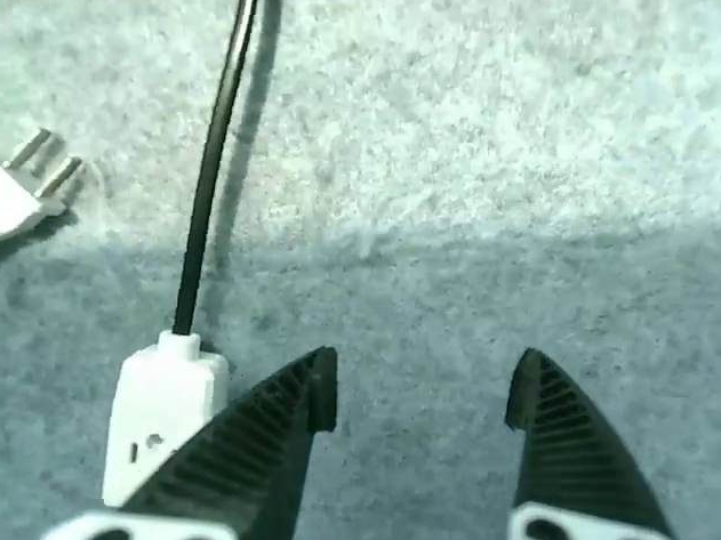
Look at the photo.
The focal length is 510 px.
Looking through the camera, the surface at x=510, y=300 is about 15.8 centimeters away.
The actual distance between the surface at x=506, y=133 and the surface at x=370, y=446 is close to 10.8 centimeters.
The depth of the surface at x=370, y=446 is 17.0 centimeters.
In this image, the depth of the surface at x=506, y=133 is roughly 15.0 centimeters.
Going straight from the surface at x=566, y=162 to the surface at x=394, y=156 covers 5.0 centimeters.
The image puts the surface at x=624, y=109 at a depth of 14.7 centimeters.
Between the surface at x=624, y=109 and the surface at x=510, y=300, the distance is 6.4 centimeters.
